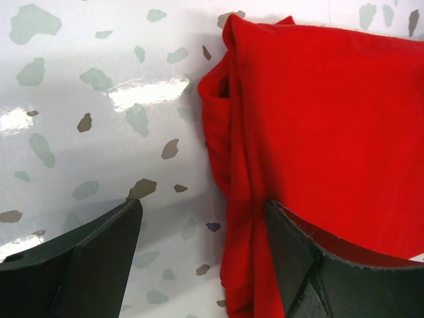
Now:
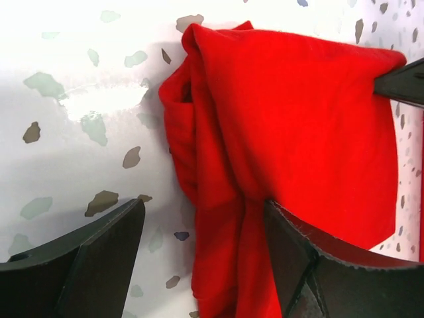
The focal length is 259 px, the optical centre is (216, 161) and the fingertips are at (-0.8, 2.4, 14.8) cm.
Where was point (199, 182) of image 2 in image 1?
[231, 176]
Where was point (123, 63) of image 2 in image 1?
[166, 60]
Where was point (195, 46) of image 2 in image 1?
[234, 42]
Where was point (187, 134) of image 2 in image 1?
[223, 129]
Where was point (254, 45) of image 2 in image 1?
[292, 40]
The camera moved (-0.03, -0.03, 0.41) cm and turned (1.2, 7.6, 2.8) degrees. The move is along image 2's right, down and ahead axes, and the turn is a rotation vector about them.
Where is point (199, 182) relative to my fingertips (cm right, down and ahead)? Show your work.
In image 1: (231, 176)
Lens distortion: small
Without the rotation = (231, 176) rotated by (-1.2, -7.6, -2.8) degrees = (197, 182)
Shift in x = 197 − 199 = -2 px, too small to triangulate
Depth by eye ≈ 14.5 cm
Right of the camera = (x − centre x) × depth ÷ focal length = (199 − 216) × 14.5 ÷ 259 = -1.0 cm
Down from the camera = (y − centre y) × depth ÷ focal length = (182 − 161) × 14.5 ÷ 259 = 1.2 cm
Offset = (right, down, depth) − fingertips = (-1.0, 1.2, 14.5) − (-0.8, 2.4, 14.8) = (-0.2, -1.2, -0.3) cm
Between the fingers? maybe
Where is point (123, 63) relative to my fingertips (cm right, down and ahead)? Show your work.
In image 1: (166, 60)
Lens distortion: small
Without the rotation = (166, 60) rotated by (-1.2, -7.6, -2.8) degrees = (125, 66)
Shift in y = 66 − 63 = 3 px, too small to triangulate
Depth by eye ≈ 13.8 cm
Right of the camera = (x − centre x) × depth ÷ focal length = (123 − 216) × 13.8 ÷ 259 = -5.0 cm
Down from the camera = (y − centre y) × depth ÷ focal length = (63 − 161) × 13.8 ÷ 259 = -5.2 cm
Offset = (right, down, depth) − fingertips = (-5.0, -5.2, 13.8) − (-0.8, 2.4, 14.8) = (-4.2, -7.6, -1.0) cm
Between the fingers? no
